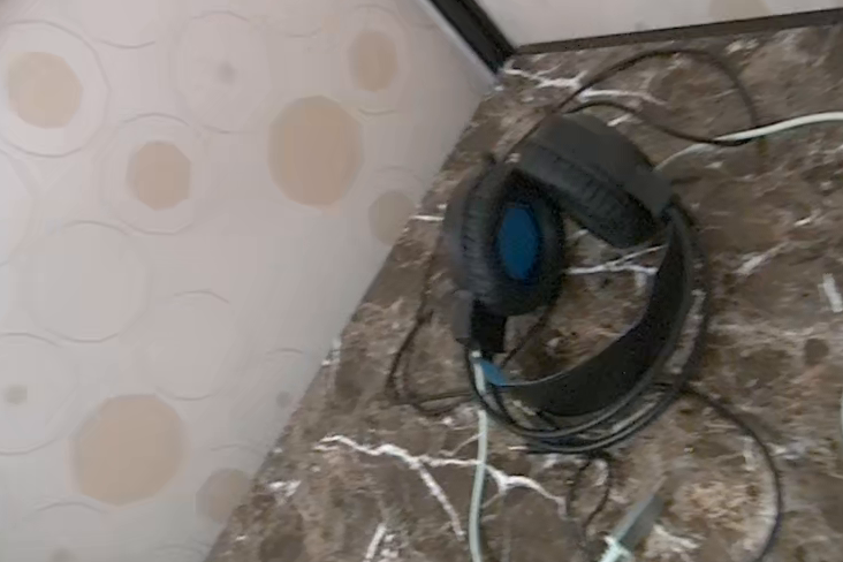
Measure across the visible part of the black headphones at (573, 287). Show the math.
Real span: about 17.6 cm
Opposite edges: (474, 361), (682, 207)
Apparent span = sqrt((682 - 474)^2 + (361 - 207)^2) = 259 px
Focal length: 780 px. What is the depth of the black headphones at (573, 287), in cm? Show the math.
Distance = focal length * real span / apparent span = 780 * 17.6 / 259 = 53.0 cm
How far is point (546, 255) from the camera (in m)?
0.58
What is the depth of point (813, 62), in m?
0.53
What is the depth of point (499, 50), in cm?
87.7
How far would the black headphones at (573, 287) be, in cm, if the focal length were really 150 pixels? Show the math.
Distance = focal length * real span / apparent span = 150 * 17.6 / 259 = 10.2 cm
